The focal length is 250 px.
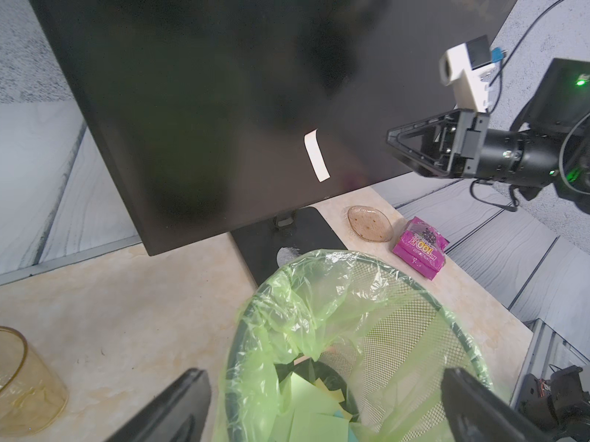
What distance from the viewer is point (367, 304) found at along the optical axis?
11.03 inches

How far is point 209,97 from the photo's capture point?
246 mm

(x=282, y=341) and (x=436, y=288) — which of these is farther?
(x=436, y=288)

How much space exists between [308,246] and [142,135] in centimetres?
41.5

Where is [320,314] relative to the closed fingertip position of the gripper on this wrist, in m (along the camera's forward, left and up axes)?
(0.180, -0.022, -0.046)

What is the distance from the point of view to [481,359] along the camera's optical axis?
223mm

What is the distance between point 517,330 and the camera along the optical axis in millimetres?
590

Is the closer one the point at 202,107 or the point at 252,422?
the point at 252,422

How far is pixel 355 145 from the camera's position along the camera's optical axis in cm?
39.6

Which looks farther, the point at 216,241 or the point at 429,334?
the point at 216,241

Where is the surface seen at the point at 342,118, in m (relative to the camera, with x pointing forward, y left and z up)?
(0.345, -0.068, 0.133)

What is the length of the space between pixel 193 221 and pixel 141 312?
20.3cm

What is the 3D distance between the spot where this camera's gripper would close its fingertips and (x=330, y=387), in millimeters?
369

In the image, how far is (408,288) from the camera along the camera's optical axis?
0.887 feet

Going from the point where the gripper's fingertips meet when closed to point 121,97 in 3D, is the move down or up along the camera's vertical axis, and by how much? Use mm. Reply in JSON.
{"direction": "up", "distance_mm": 146}

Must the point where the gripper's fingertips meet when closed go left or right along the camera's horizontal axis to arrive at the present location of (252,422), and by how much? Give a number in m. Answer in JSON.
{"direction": "left", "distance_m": 0.037}

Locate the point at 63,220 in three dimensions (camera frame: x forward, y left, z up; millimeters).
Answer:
(421, 364, 0)

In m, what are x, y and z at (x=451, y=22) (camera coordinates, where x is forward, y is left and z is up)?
(0.319, -0.209, 0.247)

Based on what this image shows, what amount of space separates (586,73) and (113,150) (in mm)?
441

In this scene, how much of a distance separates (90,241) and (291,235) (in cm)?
38.0

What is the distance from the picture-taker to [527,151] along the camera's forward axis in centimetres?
25.3

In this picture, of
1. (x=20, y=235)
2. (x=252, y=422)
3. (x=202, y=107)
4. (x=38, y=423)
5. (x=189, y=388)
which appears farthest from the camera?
(x=20, y=235)

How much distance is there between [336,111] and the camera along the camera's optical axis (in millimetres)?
332

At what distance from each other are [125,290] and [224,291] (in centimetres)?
16.1

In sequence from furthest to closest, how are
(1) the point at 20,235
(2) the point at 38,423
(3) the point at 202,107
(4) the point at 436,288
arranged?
(4) the point at 436,288 > (1) the point at 20,235 > (2) the point at 38,423 > (3) the point at 202,107

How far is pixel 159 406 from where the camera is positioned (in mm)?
68

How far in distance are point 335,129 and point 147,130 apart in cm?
22.8
